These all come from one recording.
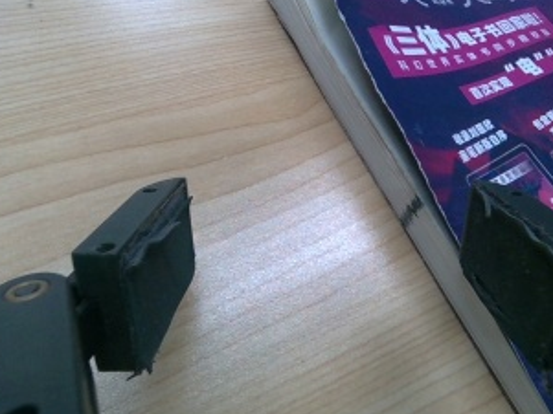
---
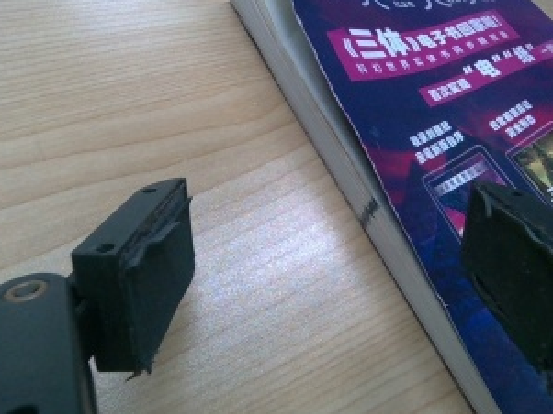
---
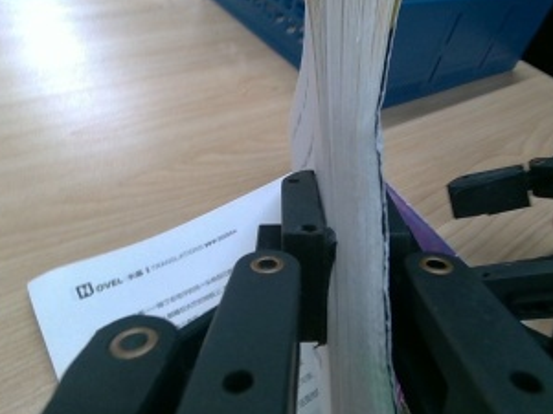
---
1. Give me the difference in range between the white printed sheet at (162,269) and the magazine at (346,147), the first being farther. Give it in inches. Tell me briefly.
The gap is 4.6 inches.
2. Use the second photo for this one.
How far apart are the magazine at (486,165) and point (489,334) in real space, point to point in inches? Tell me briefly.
Estimated: 2.6 inches.
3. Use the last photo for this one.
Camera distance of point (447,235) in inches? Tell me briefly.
The camera is 9.4 inches from point (447,235).
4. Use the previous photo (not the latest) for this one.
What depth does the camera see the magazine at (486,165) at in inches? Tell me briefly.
Depth: 5.7 inches.
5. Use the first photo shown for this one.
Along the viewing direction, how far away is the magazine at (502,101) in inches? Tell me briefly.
That's 6.2 inches.
